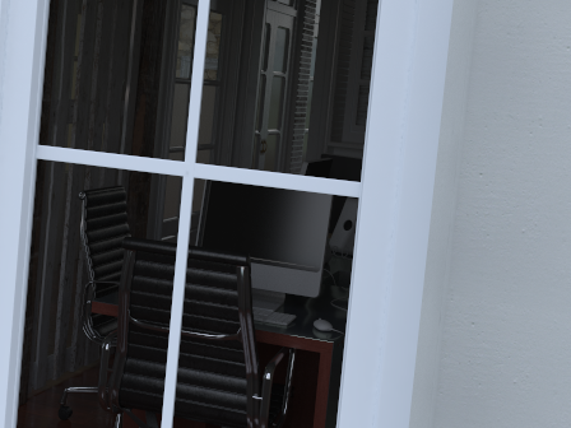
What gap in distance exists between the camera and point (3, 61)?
1.79 meters

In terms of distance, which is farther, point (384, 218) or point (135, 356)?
point (135, 356)

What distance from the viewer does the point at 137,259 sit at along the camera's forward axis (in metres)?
3.61

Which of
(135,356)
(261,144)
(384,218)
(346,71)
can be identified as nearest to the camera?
(384,218)

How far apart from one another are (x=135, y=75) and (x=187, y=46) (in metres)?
0.82

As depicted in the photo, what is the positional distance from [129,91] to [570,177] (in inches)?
174

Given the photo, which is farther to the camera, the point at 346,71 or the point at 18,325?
the point at 346,71

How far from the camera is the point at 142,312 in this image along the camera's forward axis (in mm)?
3658

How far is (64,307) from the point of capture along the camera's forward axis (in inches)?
215

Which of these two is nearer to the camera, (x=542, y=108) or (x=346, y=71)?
(x=542, y=108)

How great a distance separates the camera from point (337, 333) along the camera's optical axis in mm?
3871

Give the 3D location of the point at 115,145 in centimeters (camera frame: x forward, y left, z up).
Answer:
(581, 88, 35)

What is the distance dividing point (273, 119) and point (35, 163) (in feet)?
22.5

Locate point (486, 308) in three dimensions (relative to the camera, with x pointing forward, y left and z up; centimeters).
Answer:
(174, -30, -14)

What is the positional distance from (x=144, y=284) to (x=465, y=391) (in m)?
1.99

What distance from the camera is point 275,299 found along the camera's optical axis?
4.27m

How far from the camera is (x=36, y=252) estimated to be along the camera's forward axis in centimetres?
501

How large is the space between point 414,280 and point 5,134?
0.69 m

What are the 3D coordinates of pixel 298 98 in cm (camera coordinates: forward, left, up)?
(901, -10, 92)

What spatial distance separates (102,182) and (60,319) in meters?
0.75

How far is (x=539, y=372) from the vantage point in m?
1.73

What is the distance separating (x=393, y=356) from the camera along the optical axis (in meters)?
1.65

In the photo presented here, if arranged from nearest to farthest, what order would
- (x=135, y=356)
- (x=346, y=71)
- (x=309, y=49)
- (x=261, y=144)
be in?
(x=135, y=356) → (x=346, y=71) → (x=261, y=144) → (x=309, y=49)
